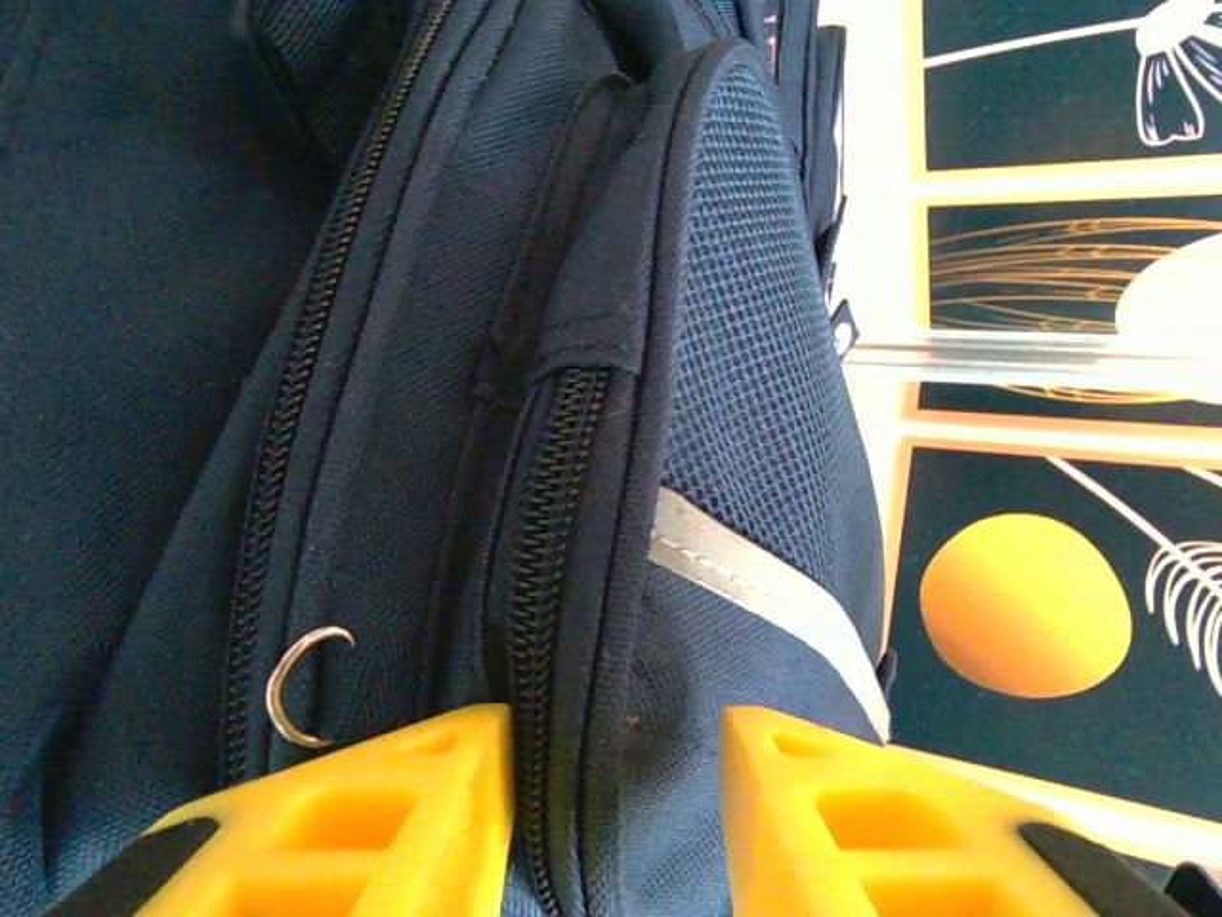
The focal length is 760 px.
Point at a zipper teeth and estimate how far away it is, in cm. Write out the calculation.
Position in the image: (554, 482)
Edge pixels: (525, 844), (568, 370)
Size in pixels = sqrt((568 - 525)**2 + (844 - 370)**2) = 476 px
Real size ~ 5.8 cm
Depth = focal length * real size / size in pixels = 760 * 5.8 / 476 = 9.3 cm
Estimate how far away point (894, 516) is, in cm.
79.6
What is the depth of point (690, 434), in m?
0.104
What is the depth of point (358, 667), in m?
0.101
